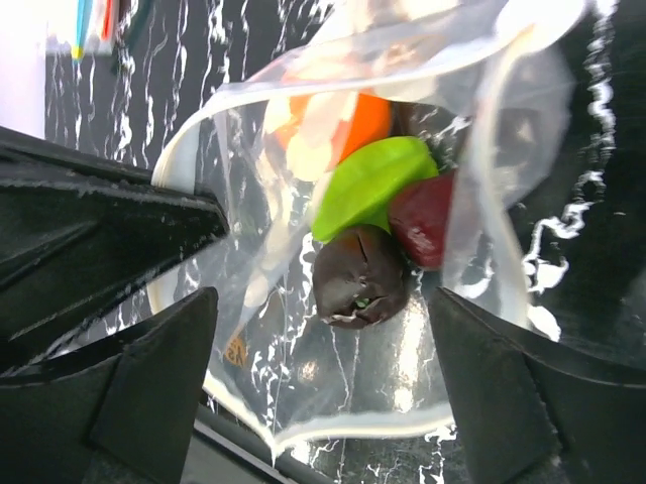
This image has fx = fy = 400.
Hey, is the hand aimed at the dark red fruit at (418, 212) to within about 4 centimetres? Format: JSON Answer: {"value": false}
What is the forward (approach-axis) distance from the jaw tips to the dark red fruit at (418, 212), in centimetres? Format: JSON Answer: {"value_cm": 7.0}
